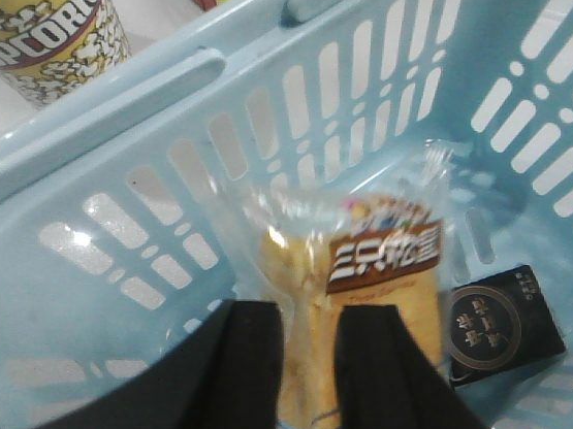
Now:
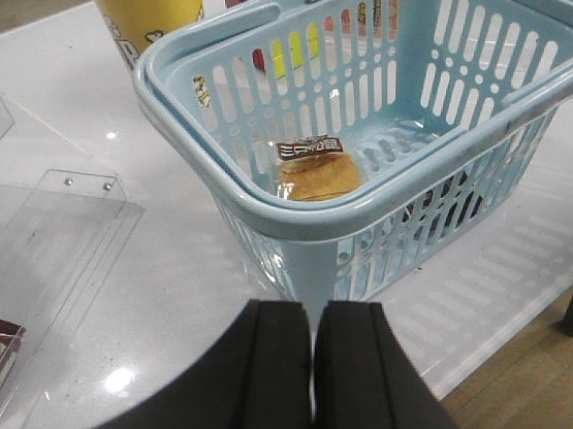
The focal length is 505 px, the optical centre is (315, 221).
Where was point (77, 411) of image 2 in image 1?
out of view
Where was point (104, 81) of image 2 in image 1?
out of view
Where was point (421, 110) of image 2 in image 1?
[470, 133]
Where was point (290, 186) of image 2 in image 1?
hidden
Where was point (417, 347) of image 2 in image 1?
out of view
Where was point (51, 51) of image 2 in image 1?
out of view
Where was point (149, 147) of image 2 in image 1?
hidden
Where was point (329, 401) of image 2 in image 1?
on the gripper
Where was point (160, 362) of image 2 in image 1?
out of view
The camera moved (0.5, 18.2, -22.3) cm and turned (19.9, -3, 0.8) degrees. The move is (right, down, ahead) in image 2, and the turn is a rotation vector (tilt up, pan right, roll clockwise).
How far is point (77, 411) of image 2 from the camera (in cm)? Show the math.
Same point in image 1: out of view, so can't triangulate
Depth ≈ 39.7 cm
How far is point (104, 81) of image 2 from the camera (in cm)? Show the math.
Same point in image 1: out of view, so can't triangulate
Depth ≈ 67.9 cm
